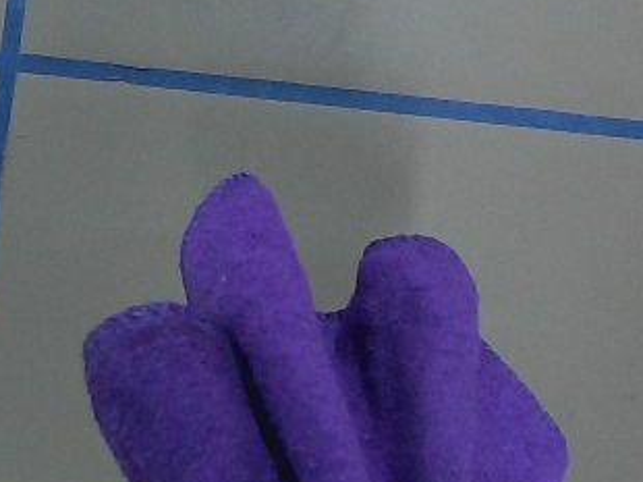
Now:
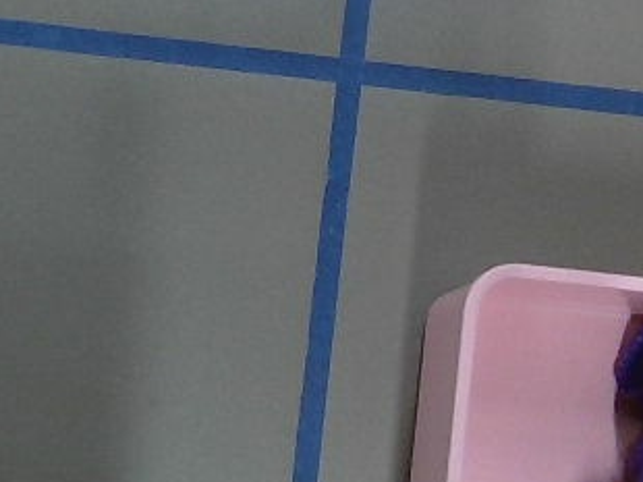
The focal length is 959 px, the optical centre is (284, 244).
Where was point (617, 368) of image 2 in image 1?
out of view
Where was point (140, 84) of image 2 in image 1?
[617, 155]
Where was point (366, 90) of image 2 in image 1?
out of view
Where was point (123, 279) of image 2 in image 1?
[608, 304]
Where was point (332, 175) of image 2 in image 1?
out of view
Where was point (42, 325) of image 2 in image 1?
[548, 338]
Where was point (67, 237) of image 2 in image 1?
[565, 272]
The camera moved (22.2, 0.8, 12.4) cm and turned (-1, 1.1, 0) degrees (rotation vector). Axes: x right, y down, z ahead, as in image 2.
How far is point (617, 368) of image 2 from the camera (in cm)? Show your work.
Same point in image 1: out of view, so can't triangulate
Depth ≈ 38.0 cm
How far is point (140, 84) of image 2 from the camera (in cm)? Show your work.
Same point in image 1: (617, 155)
Lens distortion: small
Corrected for the turn = (617, 155) rotated by (1, -1.1, 0) degrees = (597, 139)
Shift in x = 597 - 140 = 457 px
Pixels from centre = 597 - 284 = 313 px
Depth = (focal length · move right - pixels from centre · move ahead) / shift = (959 · 22.2 - 313 · 12.4) / 457 = (21289.8 - 3881.2) / 457 = 17408.6 / 457 = 38.1 cm
